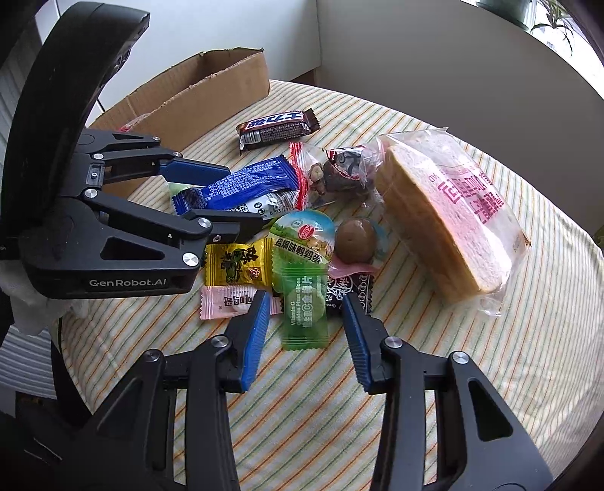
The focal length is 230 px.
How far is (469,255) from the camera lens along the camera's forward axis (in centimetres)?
9.4

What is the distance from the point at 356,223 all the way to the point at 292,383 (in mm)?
98

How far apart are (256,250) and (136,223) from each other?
2.72 inches

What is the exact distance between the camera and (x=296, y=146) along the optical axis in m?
0.159

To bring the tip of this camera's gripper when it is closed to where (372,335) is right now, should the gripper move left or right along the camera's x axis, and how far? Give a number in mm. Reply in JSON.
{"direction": "right", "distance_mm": 26}

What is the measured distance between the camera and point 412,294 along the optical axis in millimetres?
126

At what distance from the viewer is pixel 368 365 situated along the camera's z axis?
0.067 metres

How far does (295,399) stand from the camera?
102 millimetres

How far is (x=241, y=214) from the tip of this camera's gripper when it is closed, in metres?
0.064

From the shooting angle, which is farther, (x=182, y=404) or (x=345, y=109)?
(x=345, y=109)

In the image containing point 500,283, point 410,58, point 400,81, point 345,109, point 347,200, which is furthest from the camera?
point 400,81

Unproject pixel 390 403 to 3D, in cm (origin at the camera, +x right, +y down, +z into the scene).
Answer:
(2.4, 4.6, 4.9)

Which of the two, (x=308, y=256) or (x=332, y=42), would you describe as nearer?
(x=308, y=256)

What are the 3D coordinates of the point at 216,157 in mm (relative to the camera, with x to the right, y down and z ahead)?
(-82, -77, 199)

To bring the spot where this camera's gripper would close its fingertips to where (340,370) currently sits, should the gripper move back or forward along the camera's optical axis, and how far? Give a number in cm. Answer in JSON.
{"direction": "back", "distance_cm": 2.1}

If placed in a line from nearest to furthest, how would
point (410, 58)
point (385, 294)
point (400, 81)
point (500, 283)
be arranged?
point (500, 283)
point (385, 294)
point (410, 58)
point (400, 81)

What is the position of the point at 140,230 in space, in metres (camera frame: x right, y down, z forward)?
(-0.074, -0.004, 0.087)

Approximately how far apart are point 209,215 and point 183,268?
0.042 m

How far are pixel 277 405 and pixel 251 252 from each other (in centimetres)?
8.8

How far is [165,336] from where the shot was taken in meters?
0.122

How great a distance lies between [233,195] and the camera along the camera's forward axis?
15.0 centimetres

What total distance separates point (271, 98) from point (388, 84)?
0.479m

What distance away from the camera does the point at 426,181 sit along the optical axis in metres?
0.108

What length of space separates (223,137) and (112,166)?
13.6 cm

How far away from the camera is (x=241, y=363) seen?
0.067m

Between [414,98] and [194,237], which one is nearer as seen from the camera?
[194,237]

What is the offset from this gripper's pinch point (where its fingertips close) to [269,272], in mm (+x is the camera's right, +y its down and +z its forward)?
(-20, -18, 1)
